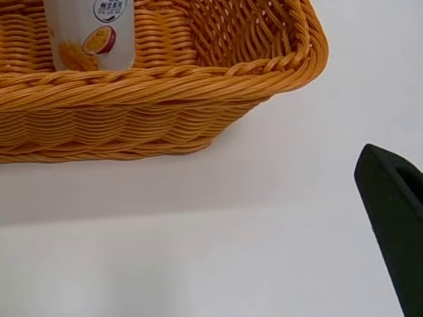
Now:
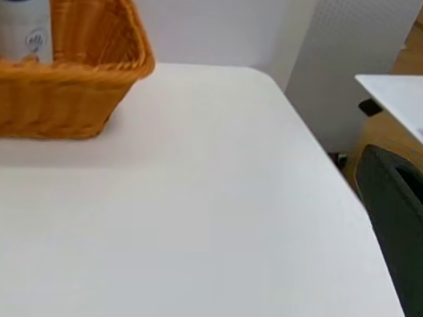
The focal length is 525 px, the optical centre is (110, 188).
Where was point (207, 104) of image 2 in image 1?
[359, 62]
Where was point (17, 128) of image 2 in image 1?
[86, 148]
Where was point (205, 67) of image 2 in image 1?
out of view
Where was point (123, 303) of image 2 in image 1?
out of view
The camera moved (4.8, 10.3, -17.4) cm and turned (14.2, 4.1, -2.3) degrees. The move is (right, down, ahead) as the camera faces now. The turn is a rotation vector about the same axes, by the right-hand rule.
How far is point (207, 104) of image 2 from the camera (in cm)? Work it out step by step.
Match in image 1: (359, 62)
Lens distortion: small
Corrected for the turn = (359, 62) rotated by (-14.2, -4.1, 2.3) degrees = (311, 205)
Shift in x = 311 - 207 = 104 px
Pixels from centre = 311 - 110 = 201 px
Depth = (focal length · move right - pixels from centre · move ahead) / shift = (525 · 4.8 - 201 · (-17.4)) / 104 = (2520 - (-3497.4)) / 104 = 6017.4 / 104 = 57.9 cm
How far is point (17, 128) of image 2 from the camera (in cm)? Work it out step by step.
Match in image 1: (86, 148)
Lens distortion: small
Corrected for the turn = (86, 148) rotated by (-14.2, -4.1, 2.3) degrees = (46, 278)
Shift in y = 278 - 128 = 150 px
Pixels from centre = 278 - 188 = 90 px
Depth = (focal length · move down - pixels from centre · move ahead) / shift = (525 · 10.3 - 90 · (-17.4)) / 150 = (5407.5 - (-1566)) / 150 = 6973.5 / 150 = 46.5 cm
